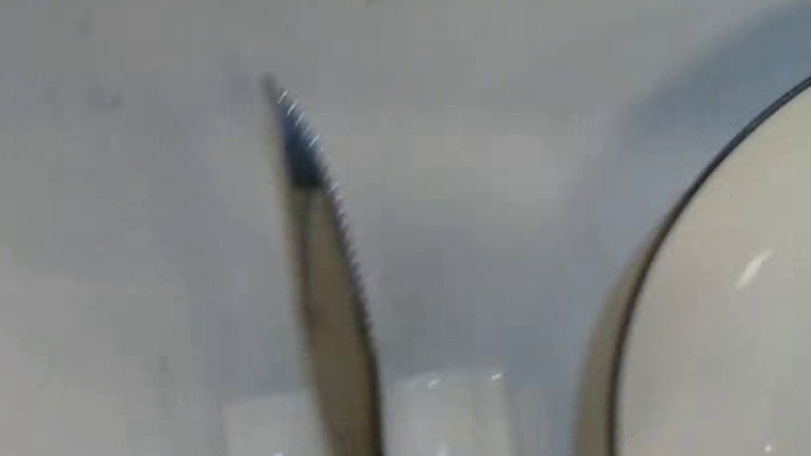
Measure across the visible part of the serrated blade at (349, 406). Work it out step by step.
True span: about 1.6 cm
Edges: (321, 412), (379, 401)
Span in the image = sqrt((379 - 321)^2 + (412 - 401)^2) = 59 px
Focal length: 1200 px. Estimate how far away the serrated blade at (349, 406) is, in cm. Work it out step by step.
Depth = focal length * true span / span in the image = 1200 * 1.6 / 59 = 32.5 cm
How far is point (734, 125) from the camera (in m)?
0.30
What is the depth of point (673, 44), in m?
0.30
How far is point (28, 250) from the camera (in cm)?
33.7
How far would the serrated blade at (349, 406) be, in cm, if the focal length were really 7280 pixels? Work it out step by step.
Depth = focal length * true span / span in the image = 7280 * 1.6 / 59 = 197.4 cm
